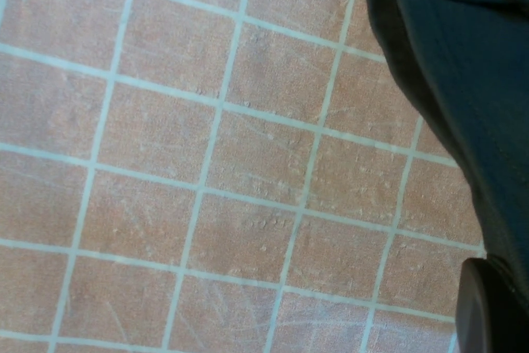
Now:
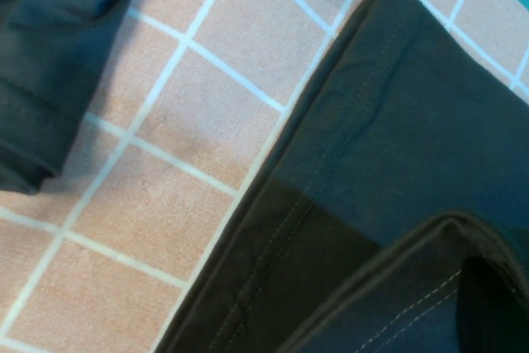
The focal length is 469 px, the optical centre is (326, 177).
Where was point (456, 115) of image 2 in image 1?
out of view
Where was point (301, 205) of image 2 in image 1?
out of view
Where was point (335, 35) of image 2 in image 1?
out of view
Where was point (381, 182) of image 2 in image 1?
out of view
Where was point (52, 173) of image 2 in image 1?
out of view
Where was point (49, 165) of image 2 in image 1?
out of view
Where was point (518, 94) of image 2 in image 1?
out of view
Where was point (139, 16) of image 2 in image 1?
out of view
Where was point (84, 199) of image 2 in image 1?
out of view
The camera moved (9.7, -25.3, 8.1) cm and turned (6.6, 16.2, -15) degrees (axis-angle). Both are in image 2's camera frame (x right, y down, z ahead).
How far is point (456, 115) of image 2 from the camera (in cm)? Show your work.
Match in image 1: out of view, so can't triangulate
Depth by eye ≈ 22.3 cm
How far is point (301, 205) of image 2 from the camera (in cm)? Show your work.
Match in image 1: out of view, so can't triangulate
Depth by eye ≈ 19.2 cm
